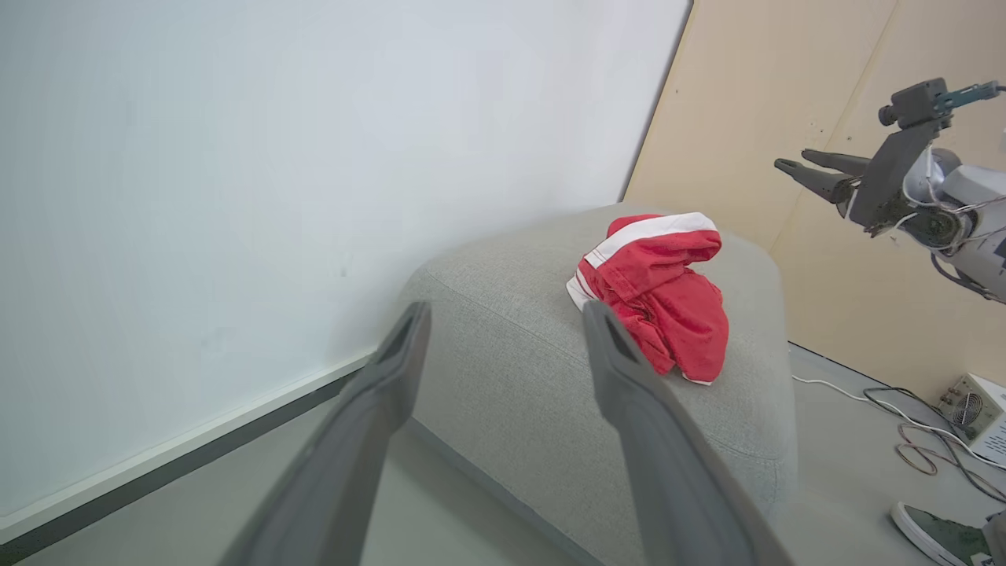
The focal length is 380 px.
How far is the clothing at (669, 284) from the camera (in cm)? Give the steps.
Real size ≈ 17.9 cm
Edges: (607, 233), (728, 332)
Size in the image = √((728 − 607)² + (332 − 233)²) = 156 px
Distance = focal length × real size ÷ size in the image = 380 × 17.9 ÷ 156 = 43.6 cm
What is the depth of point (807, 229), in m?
1.260
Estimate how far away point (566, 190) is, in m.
1.126
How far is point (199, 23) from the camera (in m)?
0.324
